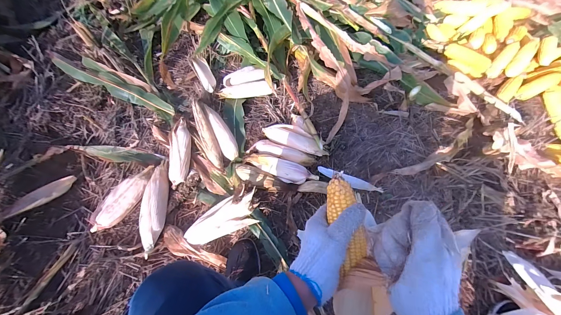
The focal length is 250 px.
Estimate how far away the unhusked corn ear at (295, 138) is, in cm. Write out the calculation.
Opposite edges: (262, 128), (327, 154)
Actual size ~ 26.3 cm
Size in the image = sqrt((327 - 262)**2 + (154 - 128)**2) = 70 px
Depth = focal length * actual size / size in the image = 250 * 26.3 / 70 = 93.9 cm
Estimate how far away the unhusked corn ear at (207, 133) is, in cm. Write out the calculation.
Opposite edges: (193, 99), (221, 168)
Actual size ~ 26.8 cm
Size in the image = sqrt((221 - 193)**2 + (168 - 99)**2) = 74 px
Depth = focal length * actual size / size in the image = 250 * 26.8 / 74 = 90.5 cm
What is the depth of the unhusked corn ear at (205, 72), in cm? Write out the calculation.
Opposite edges: (195, 57), (213, 92)
Actual size ~ 16.7 cm
Size in the image = sqrt((213 - 195)**2 + (92 - 57)**2) = 39 px
Depth = focal length * actual size / size in the image = 250 * 16.7 / 39 = 107.1 cm
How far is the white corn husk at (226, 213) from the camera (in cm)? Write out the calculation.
Opposite edges: (183, 237), (252, 209)
Actual size ~ 23.5 cm
Size in the image = sqrt((252 - 183)**2 + (237 - 209)**2) = 74 px
Depth = focal length * actual size / size in the image = 250 * 23.5 / 74 = 79.4 cm
